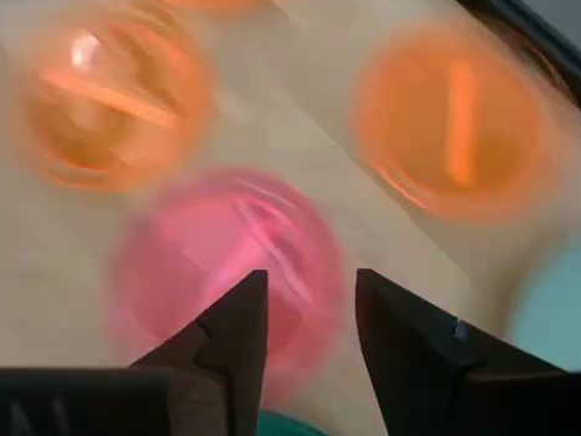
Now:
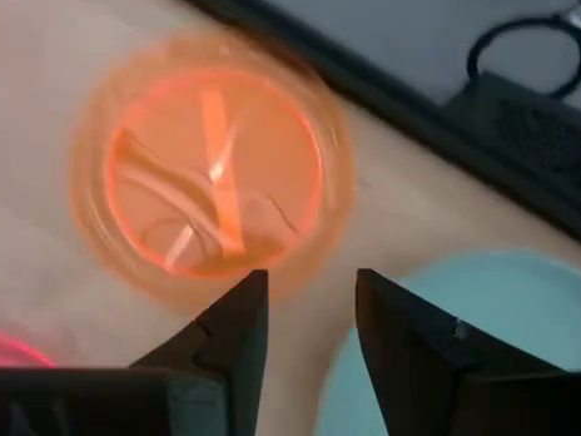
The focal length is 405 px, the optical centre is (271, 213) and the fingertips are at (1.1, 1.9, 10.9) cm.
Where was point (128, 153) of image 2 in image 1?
[395, 91]
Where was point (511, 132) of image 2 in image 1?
out of view
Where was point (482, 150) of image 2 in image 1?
out of view
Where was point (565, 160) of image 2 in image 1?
out of view
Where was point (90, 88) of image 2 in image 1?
[375, 42]
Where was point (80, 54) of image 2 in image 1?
[371, 18]
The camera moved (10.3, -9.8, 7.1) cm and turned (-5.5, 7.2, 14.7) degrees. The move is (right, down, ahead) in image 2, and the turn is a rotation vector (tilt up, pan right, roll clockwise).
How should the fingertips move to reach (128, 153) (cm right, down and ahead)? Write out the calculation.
Match in image 1: (395, 91)
Lens distortion: small
Without the rotation = (395, 91) rotated by (5.5, -7.2, -14.7) degrees = (305, 30)
Disparity in x = 305 - 128 = 177 px
Pixels from centre = 305 - 271 = 34 px
Depth = (focal length * move right - pixels from centre * move ahead) / disparity = (405 * 10.3 - 34 * 7.1) / 177 = (4171.5 - 241.4) / 177 = 3930.1 / 177 = 22.2 cm
Right of the camera = (x - centre x) * depth / focal length = (128 - 271) * 22.2 / 405 = -7.8 cm
Down from the camera = (y - centre y) * depth / focal length = (153 - 213) * 22.2 / 405 = -3.3 cm
Offset = (right, down, depth) - fingertips = (-7.8, -3.3, 22.2) - (1.1, 1.9, 10.9) = (-8.9, -5.2, 11.3) cm
Would the fingertips close on that exact spot? no
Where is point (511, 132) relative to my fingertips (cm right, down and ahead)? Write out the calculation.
Match in image 1: out of view, so can't triangulate
Depth ~ 22.4 cm
Right of the camera ~ 13.4 cm
Down from the camera ~ -4.6 cm
Offset = (right, down, depth) - fingertips = (13.4, -4.6, 22.4) - (1.1, 1.9, 10.9) = (12.3, -6.5, 11.5) cm
Would the fingertips close on that exact spot? no
